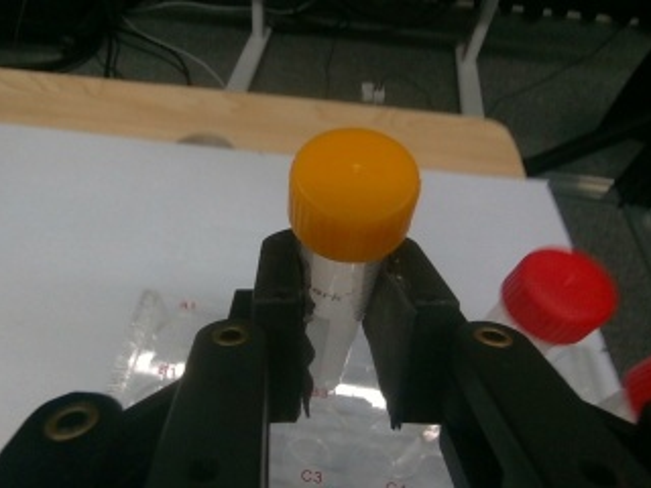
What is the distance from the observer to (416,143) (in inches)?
14.19

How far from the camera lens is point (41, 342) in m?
0.207

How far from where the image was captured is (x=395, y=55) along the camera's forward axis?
1610 mm

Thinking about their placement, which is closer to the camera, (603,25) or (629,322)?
(629,322)

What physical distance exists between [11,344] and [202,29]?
5.583 feet

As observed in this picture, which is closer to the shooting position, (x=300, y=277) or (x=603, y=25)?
(x=300, y=277)

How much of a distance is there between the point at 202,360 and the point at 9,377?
7.46 inches

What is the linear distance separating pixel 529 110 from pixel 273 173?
55.27 inches

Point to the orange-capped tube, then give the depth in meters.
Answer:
(346,216), 0.053 meters

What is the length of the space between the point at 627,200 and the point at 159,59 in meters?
1.493

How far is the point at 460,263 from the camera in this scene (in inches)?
10.43

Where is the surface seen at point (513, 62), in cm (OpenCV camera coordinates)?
(67.9, -66.1, 164.9)

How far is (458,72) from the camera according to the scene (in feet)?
5.022

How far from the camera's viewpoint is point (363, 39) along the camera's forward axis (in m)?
1.671

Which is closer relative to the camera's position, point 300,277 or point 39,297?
point 300,277

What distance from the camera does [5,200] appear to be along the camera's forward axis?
0.260m

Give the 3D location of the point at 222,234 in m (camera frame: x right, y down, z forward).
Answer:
(-0.062, -0.005, 0.261)

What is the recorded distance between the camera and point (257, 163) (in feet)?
0.994
